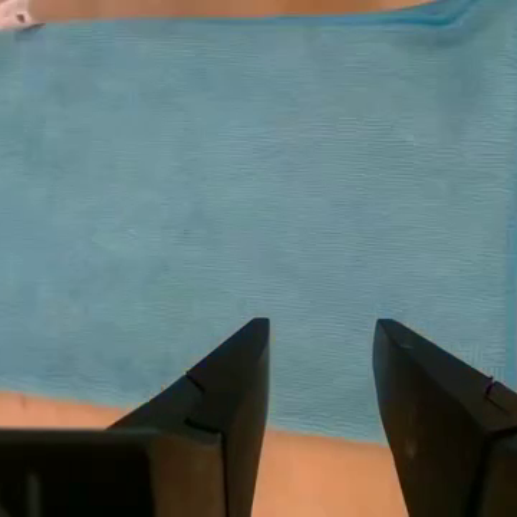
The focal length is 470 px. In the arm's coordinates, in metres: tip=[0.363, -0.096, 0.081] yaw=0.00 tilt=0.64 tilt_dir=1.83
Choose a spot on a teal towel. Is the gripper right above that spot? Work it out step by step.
Teal towel: pixel (204, 173)
Spot straight below the gripper: (345, 364)
Offset right in the image: about -0.062 m
Offset up in the image: about 0.089 m
Image right, in the arm's axes = (cos(yaw), sin(yaw)) = (cos(0.00), sin(0.00)) = (1.000, 0.000)
Image up, in the arm's axes = (-sin(yaw), cos(yaw)) = (0.000, 1.000)
Move = offset right * image right + offset up * image up = -0.062 * (1.000, 0.000) + 0.089 * (0.000, 1.000) = (-0.062, 0.089) m
Target = tip + move = (0.363, -0.096) + (-0.062, 0.089) = (0.301, -0.007) m
Length of the move = sqrt((-0.062)^2 + 0.089^2) = 0.108 m
Lined up (within 0.02 m)? 0.108 >= 0.02, so no
